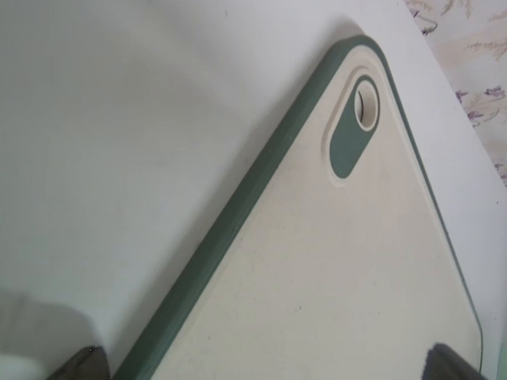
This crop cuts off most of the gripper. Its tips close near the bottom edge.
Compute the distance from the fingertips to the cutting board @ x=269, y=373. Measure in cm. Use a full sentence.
The gap from the gripper tips to the cutting board is around 5.8 centimeters.
